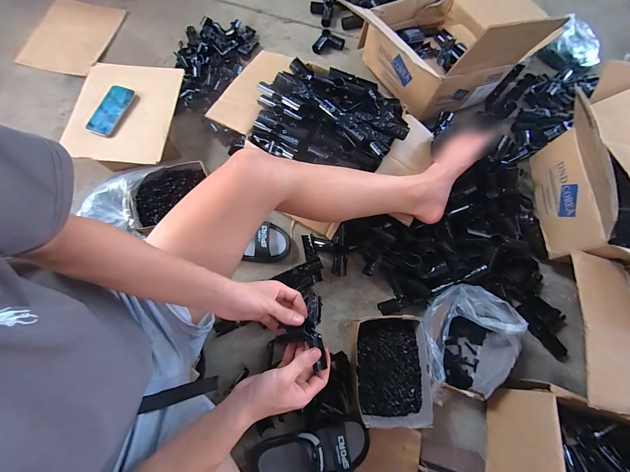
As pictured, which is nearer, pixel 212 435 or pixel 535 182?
pixel 212 435

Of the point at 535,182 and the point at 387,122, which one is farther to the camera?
the point at 535,182

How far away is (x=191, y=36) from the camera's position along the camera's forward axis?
89.5 centimetres

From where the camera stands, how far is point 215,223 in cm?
47.7

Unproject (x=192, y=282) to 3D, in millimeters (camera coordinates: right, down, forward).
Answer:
(-176, 67, 397)

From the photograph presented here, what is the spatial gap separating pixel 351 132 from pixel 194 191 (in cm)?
34.9

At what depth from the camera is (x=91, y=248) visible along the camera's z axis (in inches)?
13.94

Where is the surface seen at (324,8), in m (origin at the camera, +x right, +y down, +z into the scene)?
(0.031, -0.779, 0.946)

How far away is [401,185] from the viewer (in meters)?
0.58

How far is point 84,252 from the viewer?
35.1 centimetres

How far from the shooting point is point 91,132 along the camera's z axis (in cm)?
70.5

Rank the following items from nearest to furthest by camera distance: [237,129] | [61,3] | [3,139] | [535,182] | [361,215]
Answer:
[3,139]
[361,215]
[237,129]
[535,182]
[61,3]

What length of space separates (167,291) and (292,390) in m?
0.23

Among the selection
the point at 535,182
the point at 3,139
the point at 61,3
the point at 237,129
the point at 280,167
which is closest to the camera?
the point at 3,139

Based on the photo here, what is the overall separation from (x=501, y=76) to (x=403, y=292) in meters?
0.66

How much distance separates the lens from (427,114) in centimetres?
78.7

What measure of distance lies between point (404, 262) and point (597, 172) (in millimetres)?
474

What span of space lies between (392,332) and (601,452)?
0.45 m

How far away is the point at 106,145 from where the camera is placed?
69.7cm

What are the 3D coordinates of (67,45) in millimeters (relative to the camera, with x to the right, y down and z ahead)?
(-833, -641, 931)

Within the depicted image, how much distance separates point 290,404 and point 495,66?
89.0cm

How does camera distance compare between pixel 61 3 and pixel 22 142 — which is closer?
pixel 22 142

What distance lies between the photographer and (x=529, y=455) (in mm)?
537
